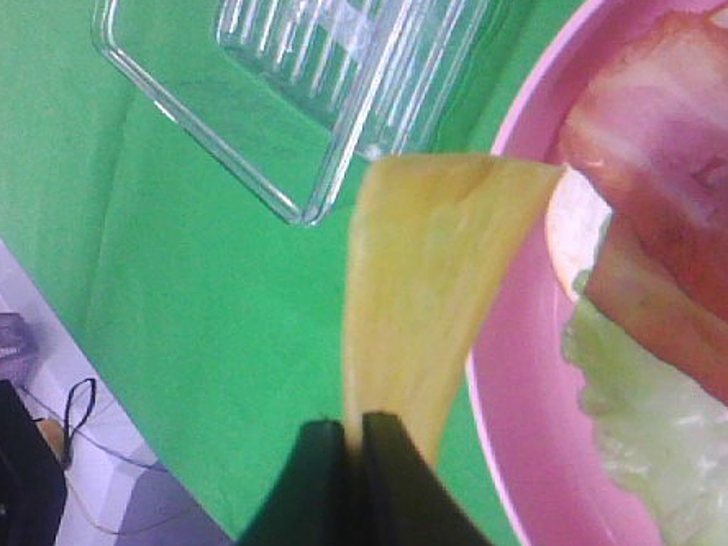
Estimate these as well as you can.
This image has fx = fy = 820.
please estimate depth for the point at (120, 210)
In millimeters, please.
approx. 416 millimeters
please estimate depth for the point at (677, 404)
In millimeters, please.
approx. 200 millimeters
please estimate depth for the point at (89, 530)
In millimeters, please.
approx. 1001 millimeters
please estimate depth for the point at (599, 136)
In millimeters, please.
approx. 206 millimeters
